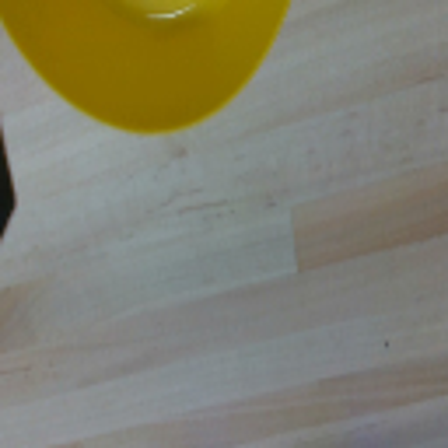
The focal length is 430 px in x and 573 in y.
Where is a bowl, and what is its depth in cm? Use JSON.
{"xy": [166, 54], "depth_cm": 18.5}
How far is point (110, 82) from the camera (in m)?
0.177
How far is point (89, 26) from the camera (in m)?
0.180
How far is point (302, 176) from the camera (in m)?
0.227
